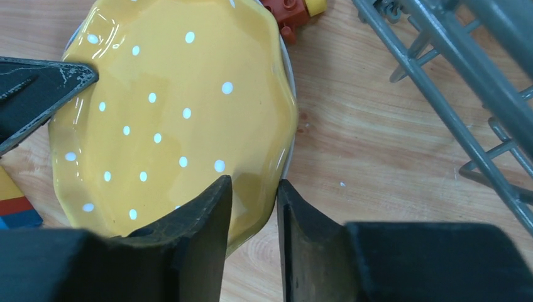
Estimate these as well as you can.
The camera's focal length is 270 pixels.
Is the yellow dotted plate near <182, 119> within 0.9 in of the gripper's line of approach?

No

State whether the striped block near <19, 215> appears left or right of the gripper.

left

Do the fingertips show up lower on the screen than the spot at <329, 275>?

No

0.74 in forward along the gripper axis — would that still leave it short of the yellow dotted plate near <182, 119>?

Yes

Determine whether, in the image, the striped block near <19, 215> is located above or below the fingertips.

Below

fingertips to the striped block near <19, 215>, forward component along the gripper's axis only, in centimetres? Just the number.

4.6

